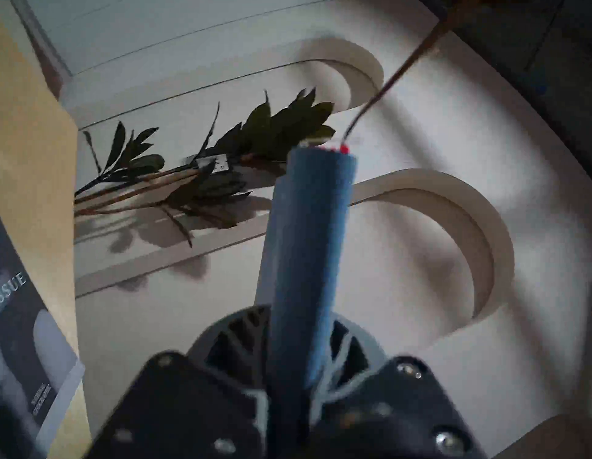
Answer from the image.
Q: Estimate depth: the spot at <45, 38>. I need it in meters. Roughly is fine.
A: About 1.7 metres
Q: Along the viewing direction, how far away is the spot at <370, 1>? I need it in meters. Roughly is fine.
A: About 2.2 metres
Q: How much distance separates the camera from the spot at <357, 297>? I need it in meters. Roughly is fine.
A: About 1.4 metres
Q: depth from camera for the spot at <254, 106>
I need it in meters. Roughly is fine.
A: About 2.0 metres
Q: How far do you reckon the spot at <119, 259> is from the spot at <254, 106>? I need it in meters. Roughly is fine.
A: About 1.3 metres
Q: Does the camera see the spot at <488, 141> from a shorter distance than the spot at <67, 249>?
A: No
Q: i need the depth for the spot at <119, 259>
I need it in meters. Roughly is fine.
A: About 1.3 metres
